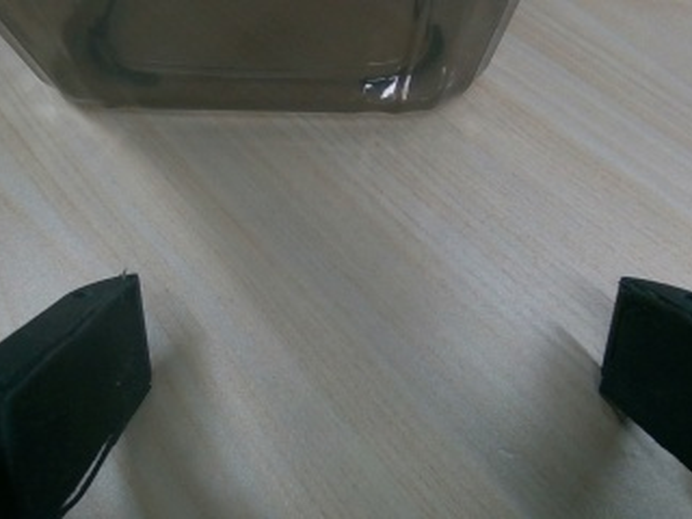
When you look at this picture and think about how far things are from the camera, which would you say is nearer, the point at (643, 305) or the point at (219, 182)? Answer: The point at (643, 305).
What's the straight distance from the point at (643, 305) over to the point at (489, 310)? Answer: About 3.2 cm.
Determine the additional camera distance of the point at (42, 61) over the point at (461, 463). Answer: About 4.0 cm.
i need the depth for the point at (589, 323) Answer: About 10.4 cm.
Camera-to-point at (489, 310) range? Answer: About 10.5 cm.
